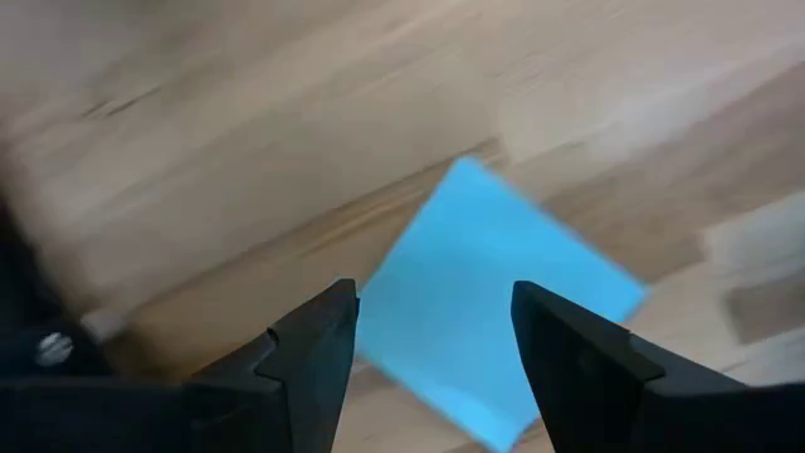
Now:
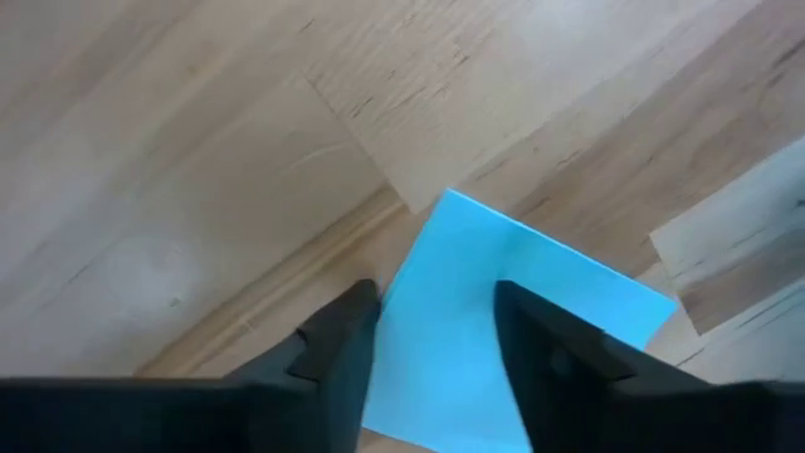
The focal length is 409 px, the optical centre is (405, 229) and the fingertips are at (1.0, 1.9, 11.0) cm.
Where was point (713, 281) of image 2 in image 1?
[759, 290]
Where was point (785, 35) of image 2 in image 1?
out of view
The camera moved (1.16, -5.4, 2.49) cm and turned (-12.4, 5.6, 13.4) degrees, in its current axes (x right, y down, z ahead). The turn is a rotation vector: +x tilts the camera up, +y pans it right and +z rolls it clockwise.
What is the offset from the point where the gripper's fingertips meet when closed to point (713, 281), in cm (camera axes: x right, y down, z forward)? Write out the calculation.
Match in image 1: (759, 290)
Lens distortion: small
With the camera's turn undone = (759, 290) rotated by (12.4, -5.6, -13.4) degrees = (692, 127)
Disparity in y = 127 − 281 = -154 px
Pixels from centre = 127 − 229 = -102 px
Depth = (focal length × move down − pixels from centre × move ahead) ÷ disparity = (409 × (-5.4) − (-102) × 2.49) ÷ (-154) = (-2208.6 − (-253.98)) ÷ (-154) = -1954.62 ÷ (-154) = 12.7 cm
Right of the camera = (x − centre x) × depth ÷ focal length = (713 − 405) × 12.7 ÷ 409 = 9.6 cm
Down from the camera = (y − centre y) × depth ÷ focal length = (281 − 229) × 12.7 ÷ 409 = 1.6 cm
From the fingertips = (right, down, depth) − fingertips = (9.6, 1.6, 12.7) − (1.0, 1.9, 11.0) = (8.6, -0.3, 1.7) cm
Between the fingers? no
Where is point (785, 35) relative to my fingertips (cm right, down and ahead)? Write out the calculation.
Match in image 1: out of view, so can't triangulate
Estimated depth ≈ 10.1 cm
Right of the camera = (x − centre x) × depth ÷ focal length = (785 − 405) × 10.1 ÷ 409 = 9.4 cm
Down from the camera = (y − centre y) × depth ÷ focal length = (35 − 229) × 10.1 ÷ 409 = -4.8 cm
From the fingertips = (right, down, depth) − fingertips = (9.4, -4.8, 10.1) − (1.0, 1.9, 11.0) = (8.4, -6.7, -0.9) cm
Between the fingers? no
